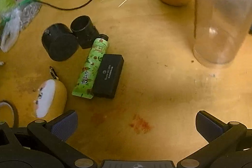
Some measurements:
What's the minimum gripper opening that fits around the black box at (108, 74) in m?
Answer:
0.035 m
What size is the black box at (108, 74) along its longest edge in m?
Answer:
0.070 m
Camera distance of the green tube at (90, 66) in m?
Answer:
0.275 m
